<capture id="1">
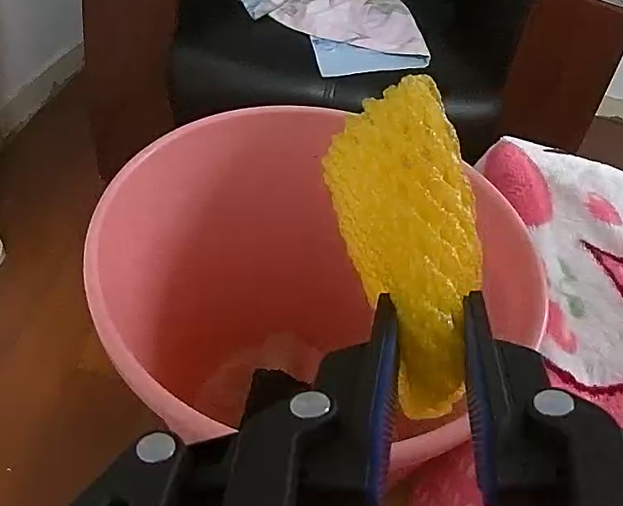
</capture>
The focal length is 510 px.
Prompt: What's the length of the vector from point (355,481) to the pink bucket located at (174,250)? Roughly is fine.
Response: 25 centimeters.

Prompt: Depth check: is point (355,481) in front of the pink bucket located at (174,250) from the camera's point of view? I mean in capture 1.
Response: Yep.

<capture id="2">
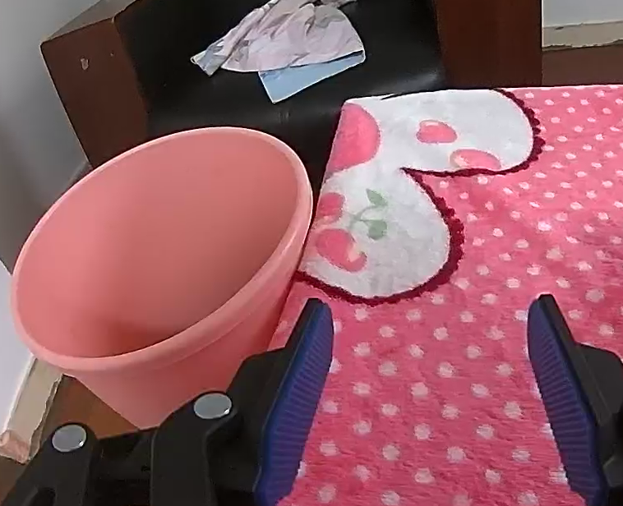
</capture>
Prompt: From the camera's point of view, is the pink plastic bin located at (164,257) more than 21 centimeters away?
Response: Yep.

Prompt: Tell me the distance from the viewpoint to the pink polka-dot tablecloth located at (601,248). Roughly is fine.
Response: 25 centimeters.

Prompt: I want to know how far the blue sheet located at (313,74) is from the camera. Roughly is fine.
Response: 83 centimeters.

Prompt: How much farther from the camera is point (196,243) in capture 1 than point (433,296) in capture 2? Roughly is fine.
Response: 5 centimeters.

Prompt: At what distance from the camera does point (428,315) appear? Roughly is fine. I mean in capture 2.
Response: 26 centimeters.

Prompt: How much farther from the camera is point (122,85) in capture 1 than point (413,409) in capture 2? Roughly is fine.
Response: 60 centimeters.

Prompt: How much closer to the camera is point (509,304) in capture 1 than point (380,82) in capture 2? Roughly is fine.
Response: 55 centimeters.

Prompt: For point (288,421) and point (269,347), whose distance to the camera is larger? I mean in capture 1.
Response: Point (269,347).

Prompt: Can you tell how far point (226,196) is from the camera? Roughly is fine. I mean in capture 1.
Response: 32 centimeters.

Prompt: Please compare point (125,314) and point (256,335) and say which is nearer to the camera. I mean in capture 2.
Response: Point (256,335).

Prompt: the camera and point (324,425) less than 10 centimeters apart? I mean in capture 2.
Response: Nope.

